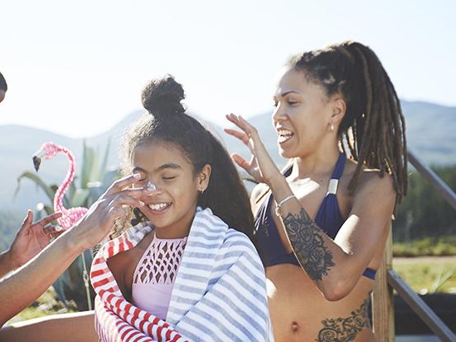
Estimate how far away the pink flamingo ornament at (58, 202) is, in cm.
326.0
